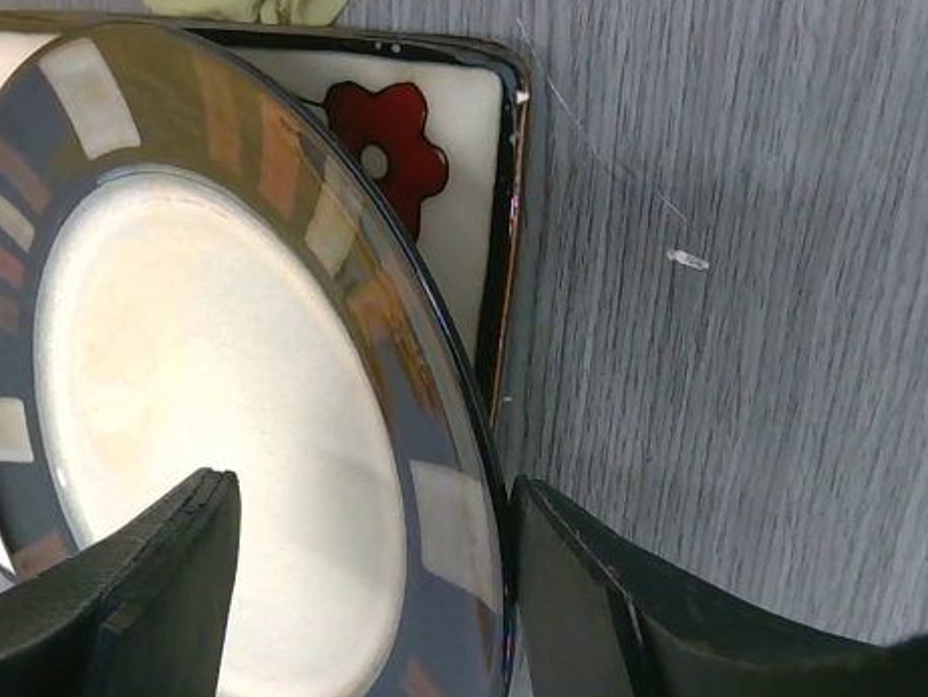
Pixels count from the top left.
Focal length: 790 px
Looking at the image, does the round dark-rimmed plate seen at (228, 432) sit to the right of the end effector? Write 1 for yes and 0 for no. 0
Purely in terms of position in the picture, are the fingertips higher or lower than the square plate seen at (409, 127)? The fingertips are lower in the picture.
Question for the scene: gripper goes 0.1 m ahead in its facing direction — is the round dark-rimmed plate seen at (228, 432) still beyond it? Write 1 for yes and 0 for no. 0
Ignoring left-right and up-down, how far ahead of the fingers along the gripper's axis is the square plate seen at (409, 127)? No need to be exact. 3 in from the fingertips.
